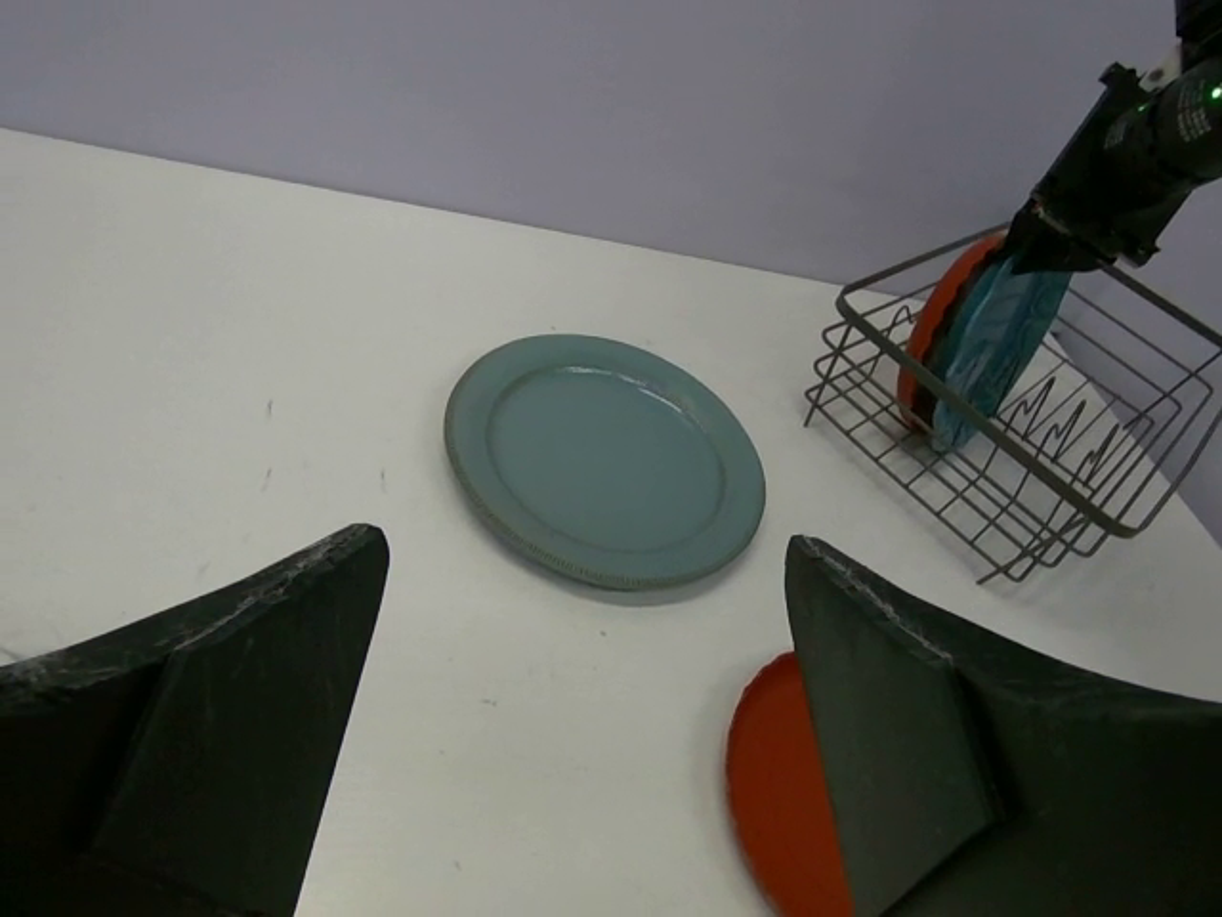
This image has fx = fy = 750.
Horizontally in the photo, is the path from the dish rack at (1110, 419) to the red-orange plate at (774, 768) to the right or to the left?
left

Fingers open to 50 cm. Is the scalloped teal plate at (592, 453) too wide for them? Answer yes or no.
no

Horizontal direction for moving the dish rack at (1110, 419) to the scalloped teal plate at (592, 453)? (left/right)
left

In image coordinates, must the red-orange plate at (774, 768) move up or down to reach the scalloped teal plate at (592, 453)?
up

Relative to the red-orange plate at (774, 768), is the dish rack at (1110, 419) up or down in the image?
up

